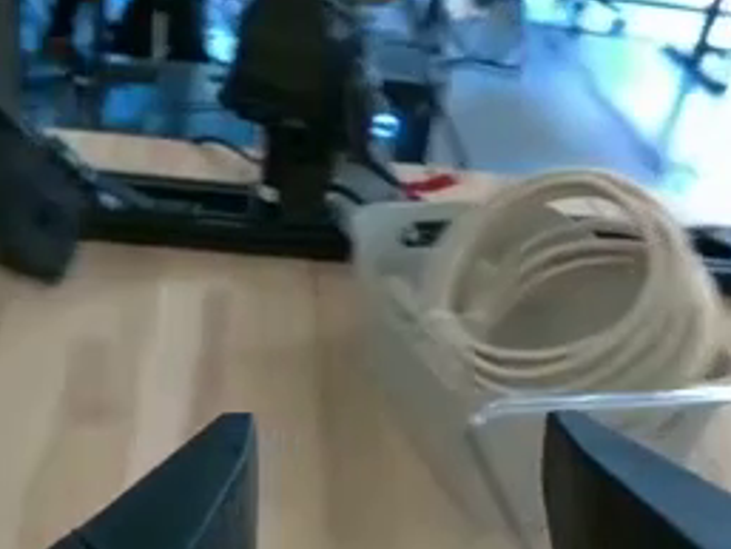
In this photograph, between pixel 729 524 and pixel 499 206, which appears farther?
pixel 499 206

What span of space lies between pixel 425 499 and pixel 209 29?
4.354 ft

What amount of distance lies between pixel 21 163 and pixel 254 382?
0.286 meters

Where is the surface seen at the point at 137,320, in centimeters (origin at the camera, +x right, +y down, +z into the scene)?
(-13.4, 2.7, 54.1)

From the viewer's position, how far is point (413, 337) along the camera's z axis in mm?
472

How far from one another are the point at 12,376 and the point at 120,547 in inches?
17.24

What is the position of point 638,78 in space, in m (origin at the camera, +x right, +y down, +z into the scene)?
(1.217, -0.876, 4.230)

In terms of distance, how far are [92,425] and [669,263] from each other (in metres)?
0.299

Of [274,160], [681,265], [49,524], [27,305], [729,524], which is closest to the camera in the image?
[729,524]

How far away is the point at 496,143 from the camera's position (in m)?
3.322

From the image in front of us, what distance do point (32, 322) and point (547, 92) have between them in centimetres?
359.3

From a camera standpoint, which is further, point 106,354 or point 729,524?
point 106,354

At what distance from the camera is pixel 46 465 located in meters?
0.425

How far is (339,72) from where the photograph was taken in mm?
574

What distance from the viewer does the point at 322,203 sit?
63.0 cm

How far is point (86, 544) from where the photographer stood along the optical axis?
72 millimetres

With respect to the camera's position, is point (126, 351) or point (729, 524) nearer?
point (729, 524)

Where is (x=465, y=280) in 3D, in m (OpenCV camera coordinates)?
(0.055, 0.004, 0.522)

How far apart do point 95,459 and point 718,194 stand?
10.283 feet

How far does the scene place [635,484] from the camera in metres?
0.090

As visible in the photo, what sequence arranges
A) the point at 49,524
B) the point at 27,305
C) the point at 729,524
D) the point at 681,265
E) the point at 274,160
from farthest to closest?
the point at 274,160 → the point at 27,305 → the point at 681,265 → the point at 49,524 → the point at 729,524

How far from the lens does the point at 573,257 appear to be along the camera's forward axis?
0.523 m

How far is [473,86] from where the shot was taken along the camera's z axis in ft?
12.494
